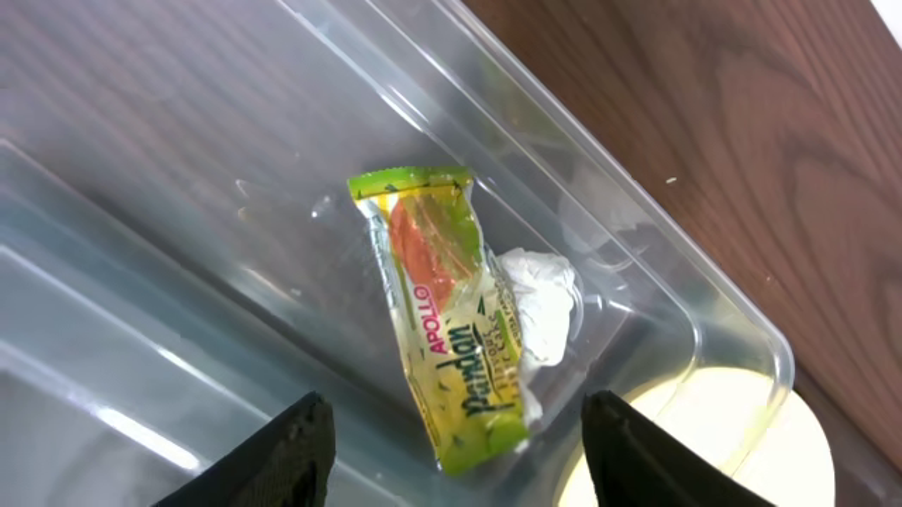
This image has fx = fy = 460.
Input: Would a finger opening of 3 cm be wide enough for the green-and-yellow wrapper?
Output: Nope.
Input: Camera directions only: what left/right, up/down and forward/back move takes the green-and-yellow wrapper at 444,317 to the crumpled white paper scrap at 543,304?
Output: 4.5 cm to the right; 0.4 cm up; 1.0 cm forward.
